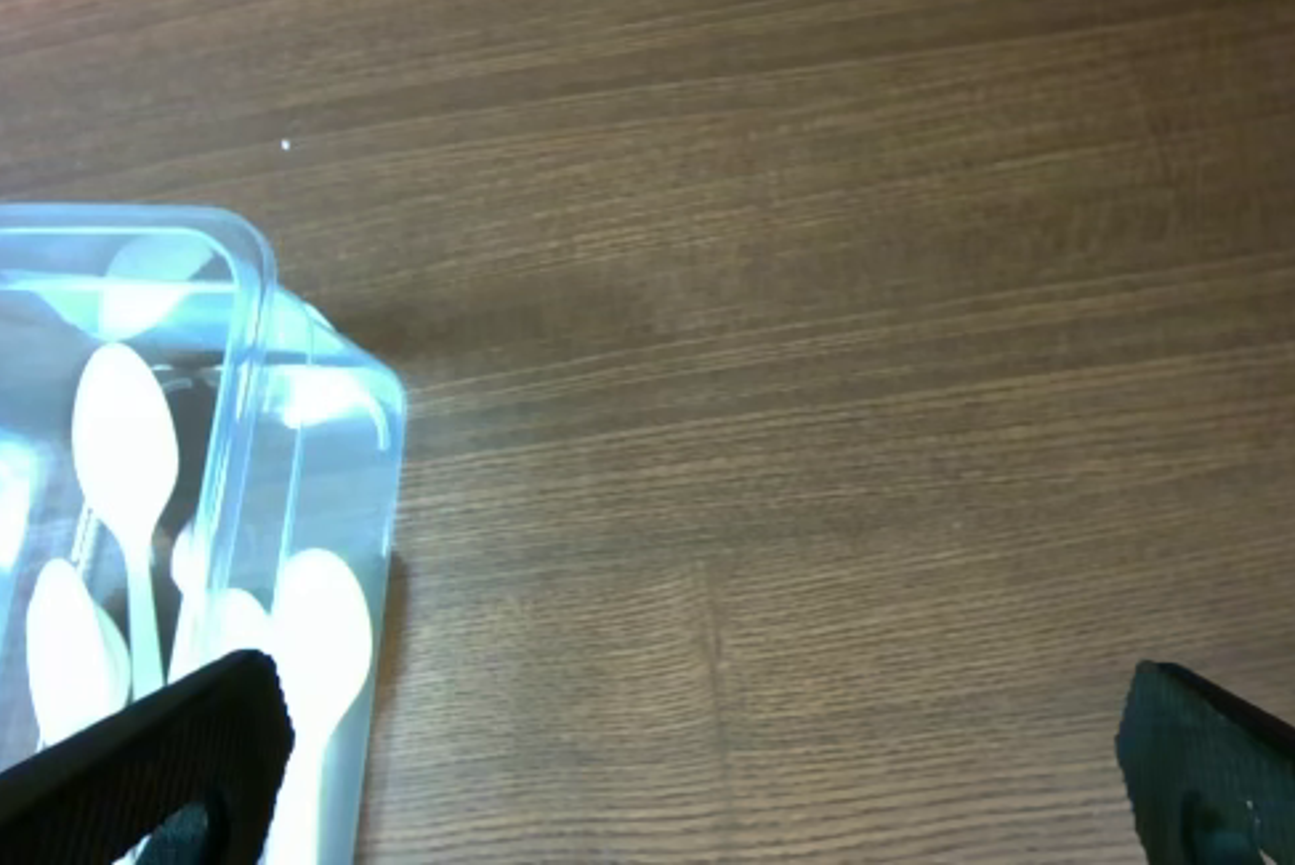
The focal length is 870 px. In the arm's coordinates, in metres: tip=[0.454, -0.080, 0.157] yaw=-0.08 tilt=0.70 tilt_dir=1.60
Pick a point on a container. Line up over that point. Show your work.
Container: pixel (3, 288)
Going straight down, the gripper lands at: (756, 648)
Gap right in the picture ≈ -0.210 m
Gap up in the picture ≈ 0.096 m
Picture right, in the arm's axes = (cos(yaw), sin(yaw)) = (cos(-0.08), sin(-0.08)) = (0.997, -0.080)
Picture up, in the arm's axes = (-sin(yaw), cos(yaw)) = (0.080, 0.997)
Move = gap right × picture right + gap up × picture up = -0.210 × (0.997, -0.080) + 0.096 × (0.080, 0.997) = (-0.202, 0.113) m
Target = tip + move = (0.454, -0.080) + (-0.202, 0.113) = (0.252, 0.033) m
Distance to move = √((-0.202)² + 0.113²) = 0.231 m
Lined up already (within 0.02 m)? 0.231 ≥ 0.02, so no
